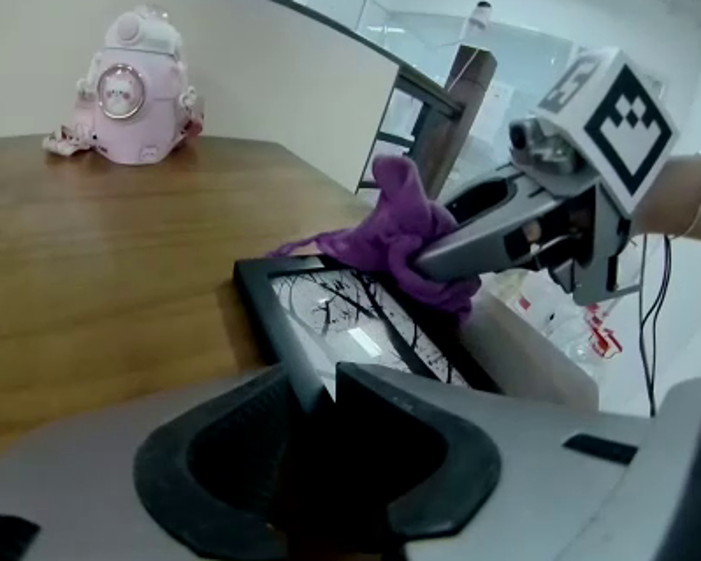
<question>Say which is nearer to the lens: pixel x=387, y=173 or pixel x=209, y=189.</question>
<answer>pixel x=387, y=173</answer>
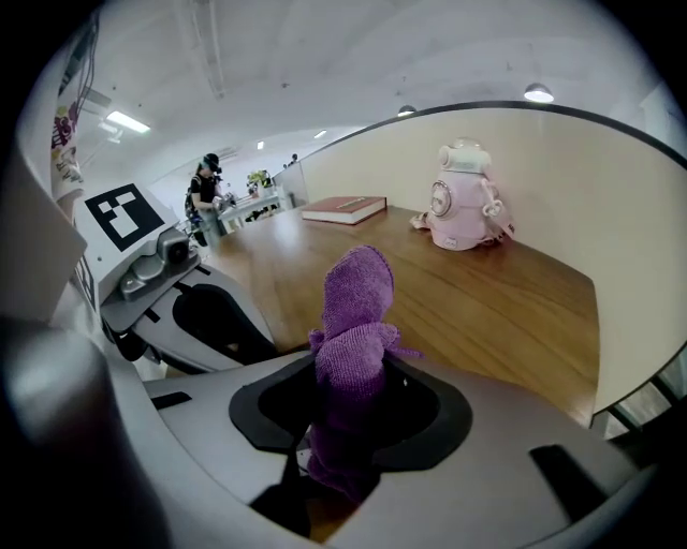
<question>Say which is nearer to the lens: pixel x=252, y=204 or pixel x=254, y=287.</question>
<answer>pixel x=254, y=287</answer>
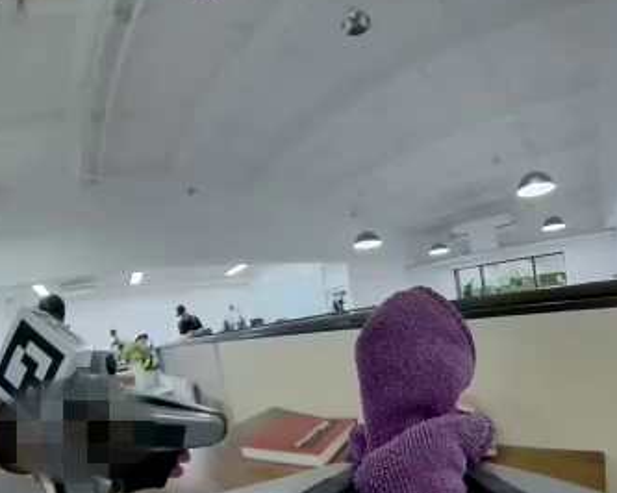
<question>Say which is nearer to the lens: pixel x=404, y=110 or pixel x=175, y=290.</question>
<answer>pixel x=404, y=110</answer>
